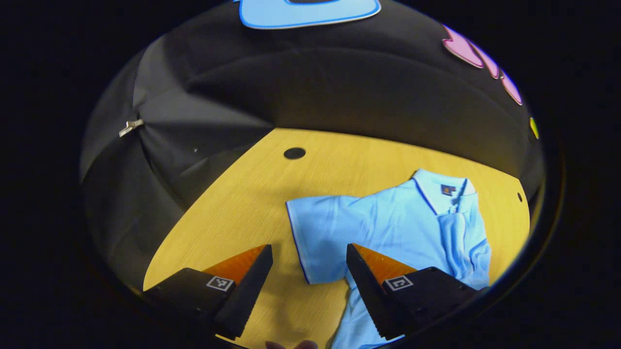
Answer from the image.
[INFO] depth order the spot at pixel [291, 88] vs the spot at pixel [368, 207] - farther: the spot at pixel [291, 88]
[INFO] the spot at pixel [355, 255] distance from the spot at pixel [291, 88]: 39.2 centimetres
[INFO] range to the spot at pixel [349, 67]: 22.8 centimetres
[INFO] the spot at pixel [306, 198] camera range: 23.8 centimetres
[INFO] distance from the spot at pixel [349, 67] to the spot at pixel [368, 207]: 30.2 centimetres
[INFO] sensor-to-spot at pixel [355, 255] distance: 11.6 centimetres
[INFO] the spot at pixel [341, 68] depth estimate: 23.5 centimetres
